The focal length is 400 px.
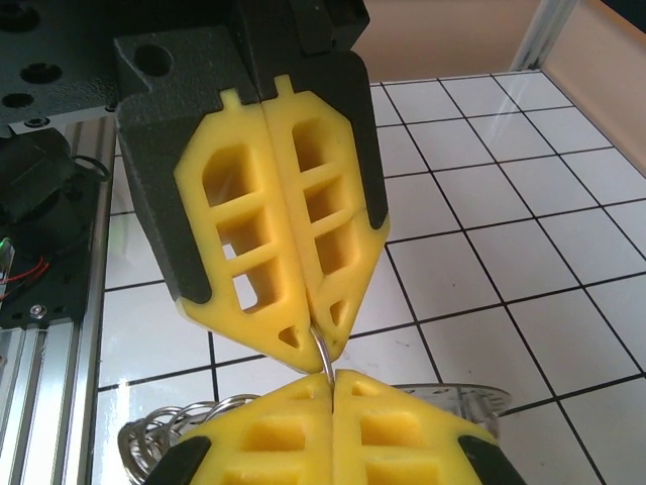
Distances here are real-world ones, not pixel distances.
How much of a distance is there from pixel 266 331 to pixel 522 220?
0.483m

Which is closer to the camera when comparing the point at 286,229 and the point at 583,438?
the point at 286,229

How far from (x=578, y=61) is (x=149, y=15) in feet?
2.647

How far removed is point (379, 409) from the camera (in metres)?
0.071

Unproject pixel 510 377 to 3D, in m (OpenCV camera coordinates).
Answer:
(0.177, 0.123, 0.374)

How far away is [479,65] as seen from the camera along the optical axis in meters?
0.743

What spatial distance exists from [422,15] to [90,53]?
69.2 cm

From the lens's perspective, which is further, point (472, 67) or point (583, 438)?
point (472, 67)

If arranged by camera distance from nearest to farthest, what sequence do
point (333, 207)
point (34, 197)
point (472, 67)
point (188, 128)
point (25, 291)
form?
1. point (188, 128)
2. point (333, 207)
3. point (34, 197)
4. point (25, 291)
5. point (472, 67)

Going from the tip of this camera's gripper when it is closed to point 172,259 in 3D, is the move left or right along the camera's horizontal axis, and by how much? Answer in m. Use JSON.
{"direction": "left", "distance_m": 0.030}

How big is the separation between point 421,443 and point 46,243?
0.422m

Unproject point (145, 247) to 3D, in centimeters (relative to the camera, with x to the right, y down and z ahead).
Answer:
(-19.1, 0.0, 42.9)

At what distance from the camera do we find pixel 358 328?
0.391 m

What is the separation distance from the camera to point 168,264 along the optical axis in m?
0.074

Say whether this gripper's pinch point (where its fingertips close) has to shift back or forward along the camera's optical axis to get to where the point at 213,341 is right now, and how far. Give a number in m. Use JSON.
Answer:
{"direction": "forward", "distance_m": 0.282}

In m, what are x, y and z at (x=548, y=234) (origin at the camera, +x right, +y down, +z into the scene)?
(0.274, -0.014, 0.480)

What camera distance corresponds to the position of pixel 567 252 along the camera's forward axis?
46.6cm

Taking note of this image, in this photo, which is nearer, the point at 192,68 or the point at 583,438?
the point at 192,68

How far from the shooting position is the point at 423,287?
42.5cm

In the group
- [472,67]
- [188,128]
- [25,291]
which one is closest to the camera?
[188,128]

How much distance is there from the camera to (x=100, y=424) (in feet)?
1.068

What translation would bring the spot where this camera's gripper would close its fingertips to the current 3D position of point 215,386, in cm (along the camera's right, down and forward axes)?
(-9.7, 8.9, 25.7)

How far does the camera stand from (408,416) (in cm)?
7.0

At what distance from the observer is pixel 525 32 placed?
71.5 cm

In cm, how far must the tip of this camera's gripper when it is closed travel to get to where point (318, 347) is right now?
1.2

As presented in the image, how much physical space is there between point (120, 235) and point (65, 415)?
0.187 m

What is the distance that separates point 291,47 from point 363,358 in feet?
1.093
